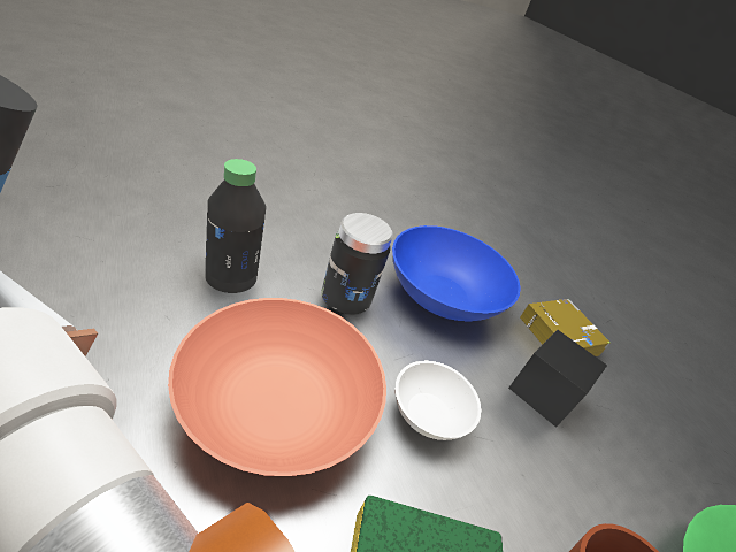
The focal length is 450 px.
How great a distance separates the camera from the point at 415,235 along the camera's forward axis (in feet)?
2.014

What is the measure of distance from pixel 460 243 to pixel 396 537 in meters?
0.405

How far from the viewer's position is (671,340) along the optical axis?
2.135 feet

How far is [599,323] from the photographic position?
639 mm

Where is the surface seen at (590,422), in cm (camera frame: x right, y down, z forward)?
(24.2, 15.9, 49.2)

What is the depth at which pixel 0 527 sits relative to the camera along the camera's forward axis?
17.2cm

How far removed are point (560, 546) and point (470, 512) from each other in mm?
79

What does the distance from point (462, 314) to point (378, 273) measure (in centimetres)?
10.7

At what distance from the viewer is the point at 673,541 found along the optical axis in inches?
16.10

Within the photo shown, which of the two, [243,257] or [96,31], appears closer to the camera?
[243,257]

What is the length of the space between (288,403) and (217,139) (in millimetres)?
527

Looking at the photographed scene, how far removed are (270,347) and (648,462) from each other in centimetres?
40.6

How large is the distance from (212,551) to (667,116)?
2332 millimetres

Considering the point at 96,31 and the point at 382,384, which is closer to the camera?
the point at 382,384

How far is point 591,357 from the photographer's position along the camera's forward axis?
0.481 m

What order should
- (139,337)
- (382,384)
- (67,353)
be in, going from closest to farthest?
(67,353)
(382,384)
(139,337)

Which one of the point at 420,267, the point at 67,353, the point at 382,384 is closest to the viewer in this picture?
the point at 67,353

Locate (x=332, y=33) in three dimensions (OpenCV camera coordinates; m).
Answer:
(-0.119, -0.824, 1.543)

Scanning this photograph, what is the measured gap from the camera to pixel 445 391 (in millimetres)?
461

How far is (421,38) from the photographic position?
1.868 m

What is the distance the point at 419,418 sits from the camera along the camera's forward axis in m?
0.436

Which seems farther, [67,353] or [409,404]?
[409,404]

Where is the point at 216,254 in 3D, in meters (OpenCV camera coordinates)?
(-0.158, -0.022, 0.472)
